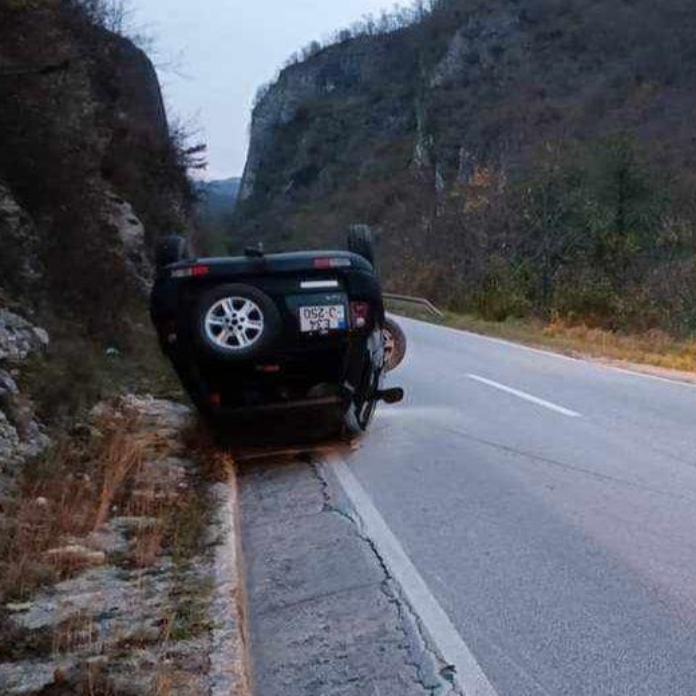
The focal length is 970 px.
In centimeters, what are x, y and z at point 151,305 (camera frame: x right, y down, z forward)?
(-155, -33, 767)

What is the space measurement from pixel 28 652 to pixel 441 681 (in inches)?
70.4

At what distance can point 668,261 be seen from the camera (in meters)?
28.6

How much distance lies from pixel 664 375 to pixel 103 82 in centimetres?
1369

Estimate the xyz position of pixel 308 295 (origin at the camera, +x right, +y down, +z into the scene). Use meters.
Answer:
(-0.30, -0.40, 7.40)

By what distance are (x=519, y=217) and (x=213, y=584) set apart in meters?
34.2

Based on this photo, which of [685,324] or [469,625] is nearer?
[469,625]

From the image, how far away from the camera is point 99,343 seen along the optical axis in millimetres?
12506

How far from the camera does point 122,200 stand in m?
19.8

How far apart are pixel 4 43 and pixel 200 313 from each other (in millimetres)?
7115

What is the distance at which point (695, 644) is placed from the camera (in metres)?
4.03

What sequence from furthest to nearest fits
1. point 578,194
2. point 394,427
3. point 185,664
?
point 578,194, point 394,427, point 185,664

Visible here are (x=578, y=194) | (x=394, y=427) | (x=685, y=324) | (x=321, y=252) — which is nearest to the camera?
(x=321, y=252)

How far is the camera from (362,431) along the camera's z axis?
28.4 feet

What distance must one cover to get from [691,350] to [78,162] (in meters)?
11.3

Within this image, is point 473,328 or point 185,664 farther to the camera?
point 473,328

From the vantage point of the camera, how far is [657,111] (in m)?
80.0

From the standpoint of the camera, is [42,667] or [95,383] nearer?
[42,667]

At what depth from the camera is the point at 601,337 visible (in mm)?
21130

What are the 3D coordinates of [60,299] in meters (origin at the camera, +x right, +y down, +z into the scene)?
(-3.55, -0.60, 11.97)

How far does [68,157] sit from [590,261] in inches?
875

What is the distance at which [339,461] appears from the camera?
26.2 feet

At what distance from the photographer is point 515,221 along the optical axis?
37790 millimetres
